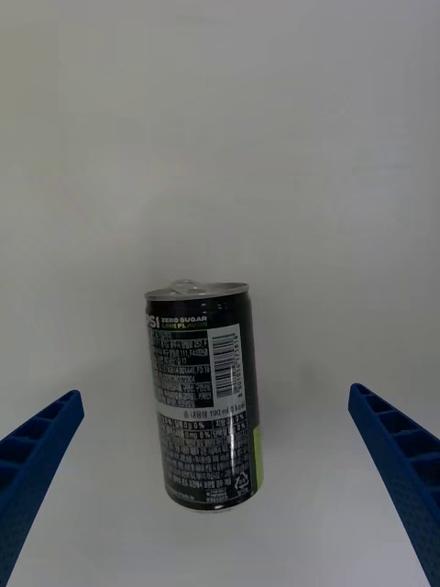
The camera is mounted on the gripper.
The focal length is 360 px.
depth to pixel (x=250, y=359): 17cm
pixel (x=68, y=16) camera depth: 20cm
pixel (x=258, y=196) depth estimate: 20cm
